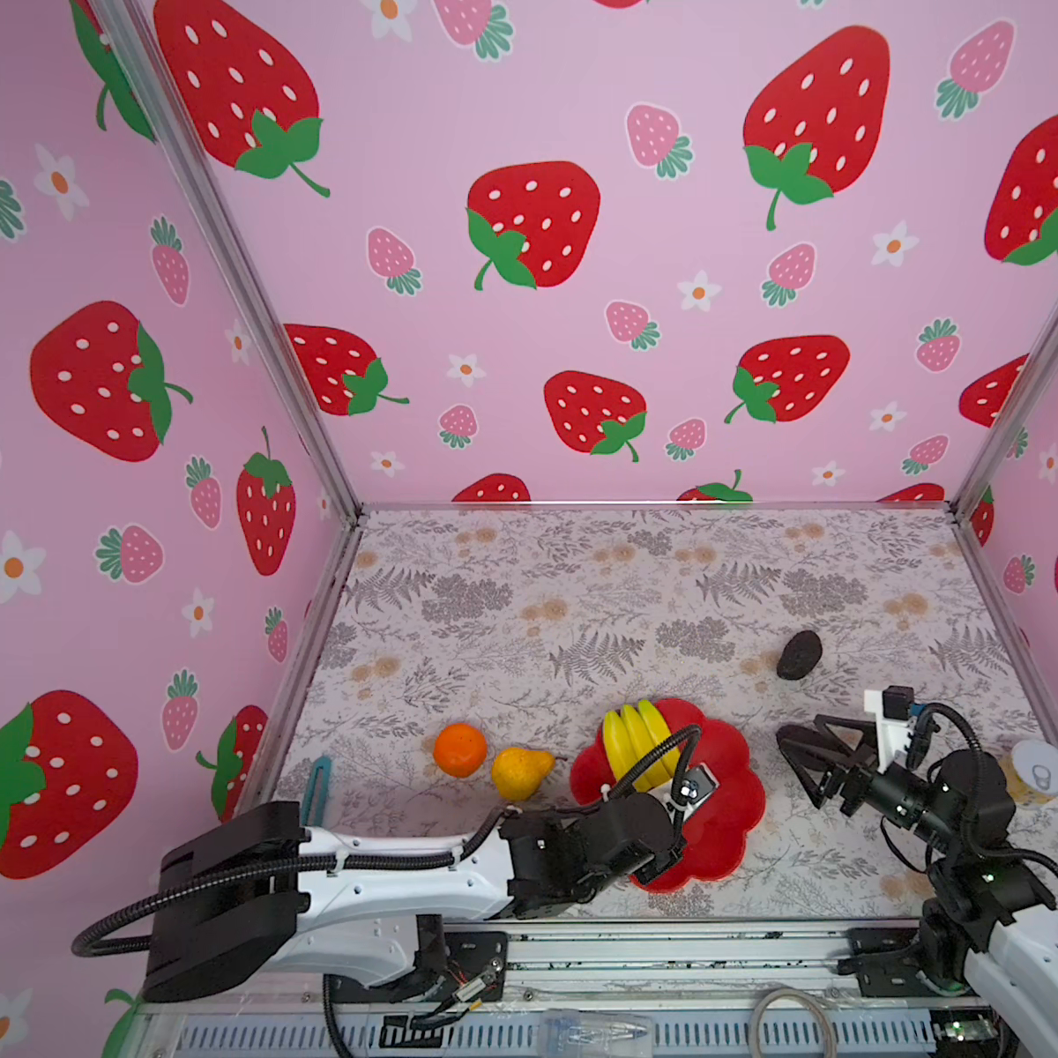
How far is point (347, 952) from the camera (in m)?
0.560
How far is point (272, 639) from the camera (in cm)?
101.5
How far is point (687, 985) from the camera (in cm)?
74.3
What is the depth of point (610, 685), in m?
0.999
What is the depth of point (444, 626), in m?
1.072
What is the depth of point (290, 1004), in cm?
73.3
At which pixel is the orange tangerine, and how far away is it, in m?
(460, 749), 0.871 m
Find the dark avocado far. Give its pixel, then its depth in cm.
(800, 653), 99.5 cm
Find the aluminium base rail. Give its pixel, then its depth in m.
(507, 987), 0.745 m
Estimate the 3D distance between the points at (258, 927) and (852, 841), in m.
0.704
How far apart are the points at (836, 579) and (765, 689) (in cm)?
26.7
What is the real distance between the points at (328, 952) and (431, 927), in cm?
15.9
